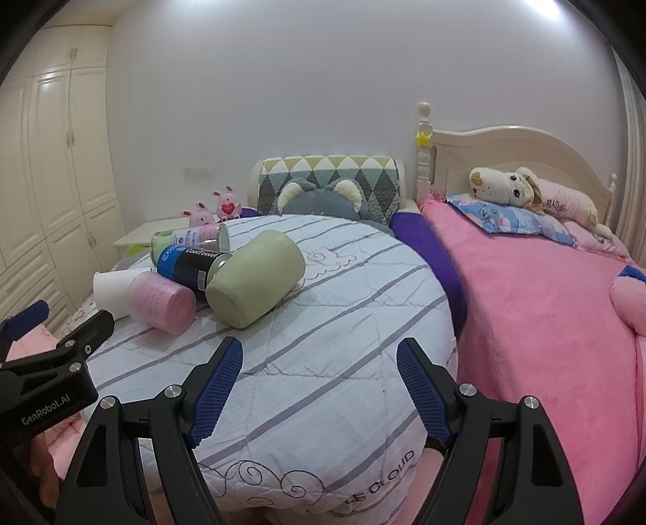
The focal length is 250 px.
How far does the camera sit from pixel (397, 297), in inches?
about 11.1 inches
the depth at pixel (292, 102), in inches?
about 40.6 inches
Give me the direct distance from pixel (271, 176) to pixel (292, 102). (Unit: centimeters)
about 42.1 centimeters
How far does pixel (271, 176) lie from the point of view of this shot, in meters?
about 1.102 meters
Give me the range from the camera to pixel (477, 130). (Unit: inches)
about 35.6 inches
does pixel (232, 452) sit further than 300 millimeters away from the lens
no
